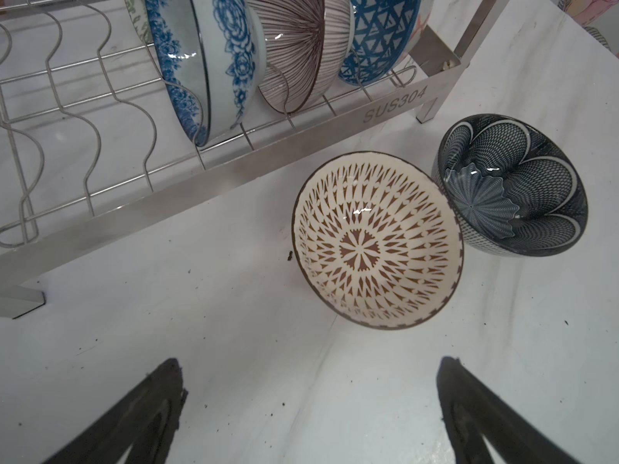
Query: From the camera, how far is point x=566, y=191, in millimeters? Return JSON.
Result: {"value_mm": 203}
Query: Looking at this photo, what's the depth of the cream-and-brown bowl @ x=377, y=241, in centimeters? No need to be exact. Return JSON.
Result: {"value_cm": 22}
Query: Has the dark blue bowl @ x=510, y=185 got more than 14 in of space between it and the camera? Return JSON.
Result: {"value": false}
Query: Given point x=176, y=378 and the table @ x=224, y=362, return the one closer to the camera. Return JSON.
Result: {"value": "point x=176, y=378"}
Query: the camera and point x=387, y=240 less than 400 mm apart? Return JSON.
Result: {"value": true}
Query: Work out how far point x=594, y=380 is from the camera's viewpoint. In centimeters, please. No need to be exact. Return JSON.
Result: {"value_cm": 21}
